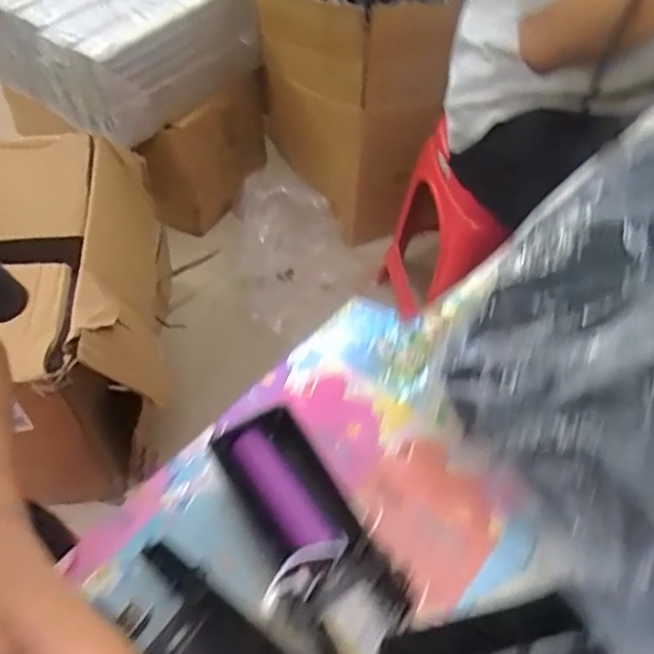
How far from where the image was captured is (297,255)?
1353 mm

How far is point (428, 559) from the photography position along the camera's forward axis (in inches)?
11.32

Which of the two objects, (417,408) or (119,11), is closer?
(417,408)

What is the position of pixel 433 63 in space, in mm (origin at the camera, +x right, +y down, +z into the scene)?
(179, -440, 999)

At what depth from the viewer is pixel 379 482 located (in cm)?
30.5

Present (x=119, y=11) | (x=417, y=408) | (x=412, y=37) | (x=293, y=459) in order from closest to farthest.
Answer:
(x=293, y=459) → (x=417, y=408) → (x=412, y=37) → (x=119, y=11)

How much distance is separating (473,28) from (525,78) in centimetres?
48.0

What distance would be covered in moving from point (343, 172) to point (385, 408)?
112.6cm

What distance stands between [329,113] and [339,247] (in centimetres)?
28.8

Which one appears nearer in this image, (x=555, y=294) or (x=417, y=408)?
(x=555, y=294)

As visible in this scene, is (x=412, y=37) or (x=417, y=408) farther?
(x=412, y=37)

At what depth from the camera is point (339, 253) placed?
1.345 metres

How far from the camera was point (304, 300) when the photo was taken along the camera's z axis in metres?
1.295

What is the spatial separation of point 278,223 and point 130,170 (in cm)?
36.3

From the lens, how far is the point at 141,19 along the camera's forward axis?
1.153 metres

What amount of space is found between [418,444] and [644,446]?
110mm

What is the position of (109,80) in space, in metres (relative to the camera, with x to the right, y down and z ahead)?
(-0.396, -0.450, 1.085)

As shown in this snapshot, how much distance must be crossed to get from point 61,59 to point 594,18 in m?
0.910

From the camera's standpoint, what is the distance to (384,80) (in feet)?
3.612

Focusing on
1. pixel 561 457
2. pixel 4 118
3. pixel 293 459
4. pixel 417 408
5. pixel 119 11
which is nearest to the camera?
pixel 561 457

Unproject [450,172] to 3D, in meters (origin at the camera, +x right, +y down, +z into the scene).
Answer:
(0.192, -0.242, 0.941)

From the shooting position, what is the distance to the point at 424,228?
53.07 inches

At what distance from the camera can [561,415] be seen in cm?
24.9
